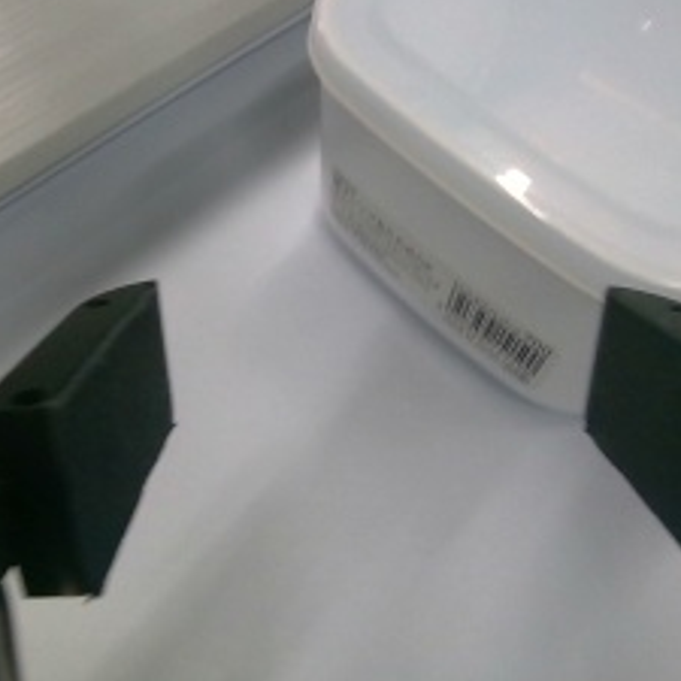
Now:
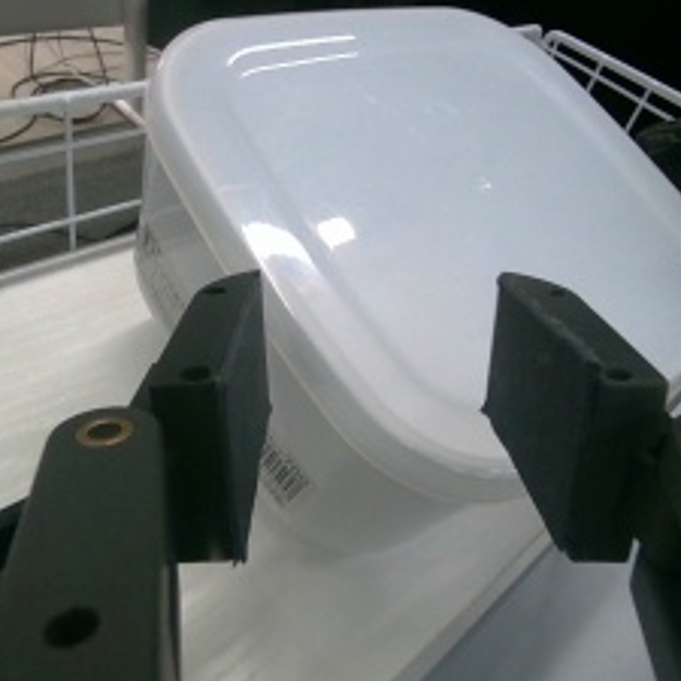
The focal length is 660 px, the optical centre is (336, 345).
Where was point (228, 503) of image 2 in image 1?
on the gripper
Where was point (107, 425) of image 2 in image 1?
on the gripper
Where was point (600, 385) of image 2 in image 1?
on the gripper
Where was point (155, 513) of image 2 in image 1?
on the gripper
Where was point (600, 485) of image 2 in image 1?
on the gripper
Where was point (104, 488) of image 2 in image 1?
on the gripper
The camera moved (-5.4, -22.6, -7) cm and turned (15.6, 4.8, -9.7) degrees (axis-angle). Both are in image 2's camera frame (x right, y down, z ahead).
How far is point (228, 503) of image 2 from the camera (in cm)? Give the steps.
Same point in image 1: it moves with the camera, so can't triangulate
Estimated depth: about 8.5 cm
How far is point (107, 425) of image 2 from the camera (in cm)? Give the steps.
Same point in image 1: it moves with the camera, so can't triangulate
Estimated depth: about 7.7 cm
